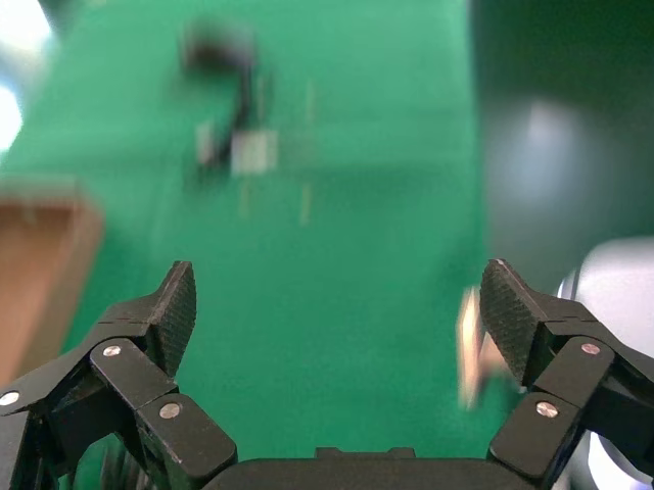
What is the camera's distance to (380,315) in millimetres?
395

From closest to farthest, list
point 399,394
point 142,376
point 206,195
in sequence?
point 142,376 < point 399,394 < point 206,195

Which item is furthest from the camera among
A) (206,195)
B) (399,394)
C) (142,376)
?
(206,195)

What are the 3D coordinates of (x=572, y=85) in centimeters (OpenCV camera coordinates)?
(27.3, -17.8, 50.2)

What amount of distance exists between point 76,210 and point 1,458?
1.438 ft

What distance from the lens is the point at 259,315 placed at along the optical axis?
405 mm

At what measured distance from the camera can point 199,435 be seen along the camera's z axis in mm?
80

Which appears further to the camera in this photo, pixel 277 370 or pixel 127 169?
pixel 127 169

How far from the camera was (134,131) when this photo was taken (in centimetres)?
52.2

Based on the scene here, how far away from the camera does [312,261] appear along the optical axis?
1.390 ft

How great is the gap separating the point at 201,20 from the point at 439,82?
334 mm

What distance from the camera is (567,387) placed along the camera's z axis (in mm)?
94

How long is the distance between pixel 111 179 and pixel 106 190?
0.59 inches

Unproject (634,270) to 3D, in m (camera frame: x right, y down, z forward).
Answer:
(0.269, 0.022, 0.396)

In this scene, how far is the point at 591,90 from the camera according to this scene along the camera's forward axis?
1.631 ft

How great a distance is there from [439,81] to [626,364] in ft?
1.512

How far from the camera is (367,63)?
0.532m

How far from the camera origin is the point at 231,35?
1.901ft

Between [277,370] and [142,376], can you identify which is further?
[277,370]

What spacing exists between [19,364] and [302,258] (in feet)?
0.905

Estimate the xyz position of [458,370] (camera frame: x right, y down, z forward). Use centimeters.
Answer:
(10.8, 10.3, 36.9)

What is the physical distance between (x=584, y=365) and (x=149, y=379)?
0.096m
